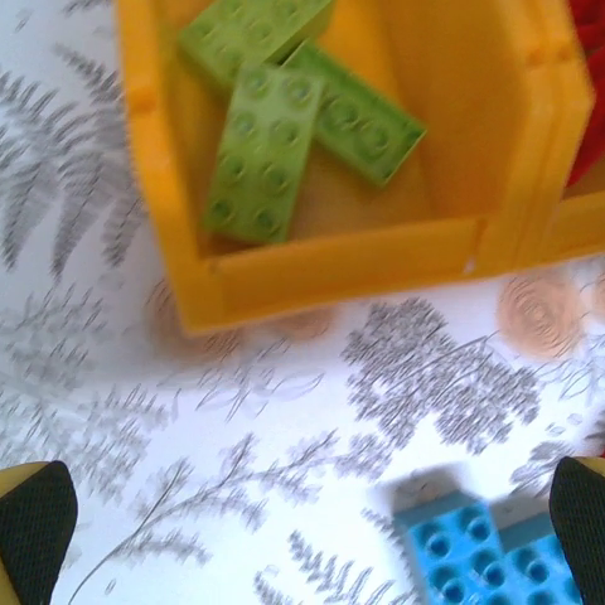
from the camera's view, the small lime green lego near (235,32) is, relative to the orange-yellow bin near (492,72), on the left.
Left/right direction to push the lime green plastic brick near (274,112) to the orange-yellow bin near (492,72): right.
